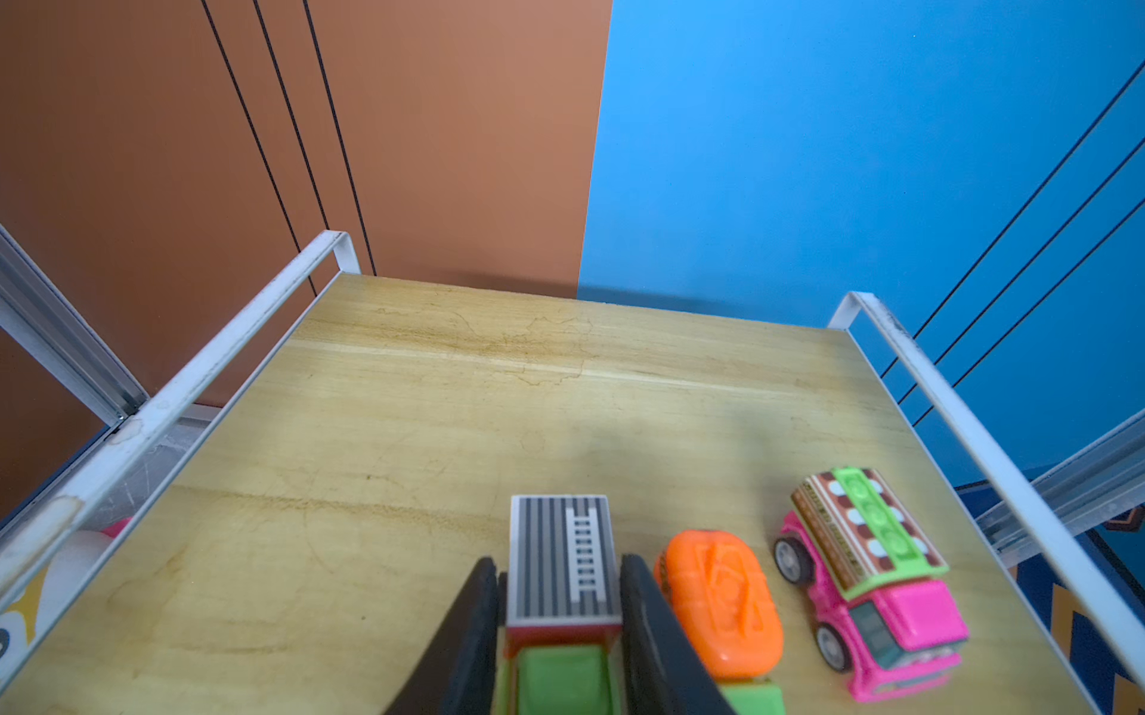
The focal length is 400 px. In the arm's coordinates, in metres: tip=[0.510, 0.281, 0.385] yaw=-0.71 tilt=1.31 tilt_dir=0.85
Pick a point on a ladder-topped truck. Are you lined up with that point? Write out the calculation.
Ladder-topped truck: at (562, 531)
Going straight down, the gripper lands at: (562, 578)
Error right in the picture ≈ 0.000 m
Error up in the picture ≈ 0.009 m
Picture right, in the arm's axes = (cos(yaw), sin(yaw)) = (cos(-0.71), sin(-0.71)) = (0.758, -0.652)
Picture up, in the arm's axes = (-sin(yaw), cos(yaw)) = (0.652, 0.758)
Move = error right * picture right + error up * picture up = 0.000 * (0.758, -0.652) + 0.009 * (0.652, 0.758) = (0.006, 0.007) m
Target = tip + move = (0.510, 0.281) + (0.006, 0.007) = (0.516, 0.288) m
Distance to move = sqrt(0.006^2 + 0.007^2) = 0.009 m
Lined up (within 0.02 m)? 0.009 < 0.02, so yes
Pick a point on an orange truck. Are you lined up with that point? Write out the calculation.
Orange truck: at (721, 608)
Going straight down, the gripper lands at: (562, 578)
Error right in the picture ≈ 0.036 m
Error up in the picture ≈ -0.006 m
Picture right, in the arm's axes = (cos(yaw), sin(yaw)) = (cos(-0.71), sin(-0.71)) = (0.758, -0.652)
Picture up, in the arm's axes = (-sin(yaw), cos(yaw)) = (0.652, 0.758)
Move = error right * picture right + error up * picture up = 0.036 * (0.758, -0.652) + (-0.006) * (0.652, 0.758) = (0.023, -0.028) m
Target = tip + move = (0.510, 0.281) + (0.023, -0.028) = (0.533, 0.253) m
Distance to move = sqrt(0.023^2 + (-0.028)^2) = 0.036 m
Lined up (within 0.02 m)? 0.036 >= 0.02, so no
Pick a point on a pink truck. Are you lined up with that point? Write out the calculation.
Pink truck: at (873, 582)
Going straight down, the gripper lands at: (562, 578)
Error right in the picture ≈ 0.081 m
Error up in the picture ≈ 0.004 m
Picture right, in the arm's axes = (cos(yaw), sin(yaw)) = (cos(-0.71), sin(-0.71)) = (0.758, -0.652)
Picture up, in the arm's axes = (-sin(yaw), cos(yaw)) = (0.652, 0.758)
Move = error right * picture right + error up * picture up = 0.081 * (0.758, -0.652) + 0.004 * (0.652, 0.758) = (0.064, -0.050) m
Target = tip + move = (0.510, 0.281) + (0.064, -0.050) = (0.574, 0.231) m
Distance to move = sqrt(0.064^2 + (-0.050)^2) = 0.081 m
Lined up (within 0.02 m)? 0.081 >= 0.02, so no
